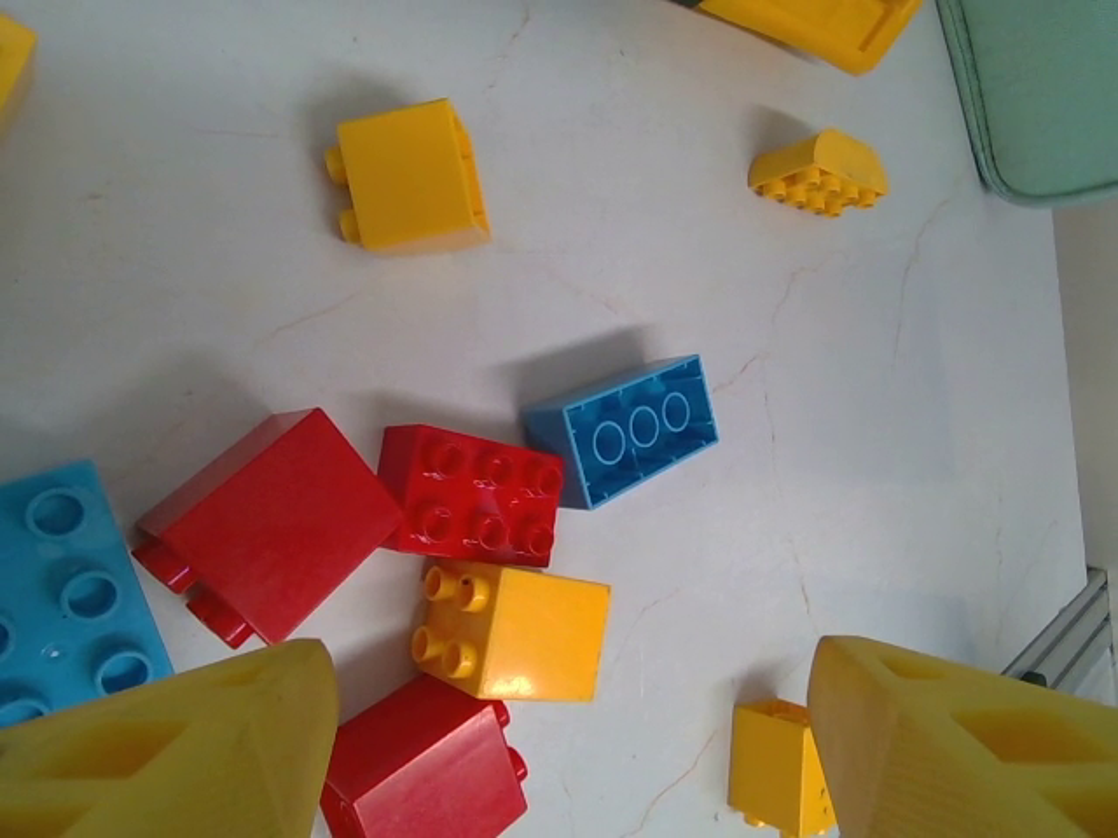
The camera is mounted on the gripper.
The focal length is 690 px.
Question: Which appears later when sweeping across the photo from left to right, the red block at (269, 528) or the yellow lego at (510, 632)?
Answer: the yellow lego

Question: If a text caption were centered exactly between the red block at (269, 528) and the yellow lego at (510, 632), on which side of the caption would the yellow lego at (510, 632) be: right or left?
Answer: right

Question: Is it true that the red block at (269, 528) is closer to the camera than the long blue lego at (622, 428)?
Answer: yes

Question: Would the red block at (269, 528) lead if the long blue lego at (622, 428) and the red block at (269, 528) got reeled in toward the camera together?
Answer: yes

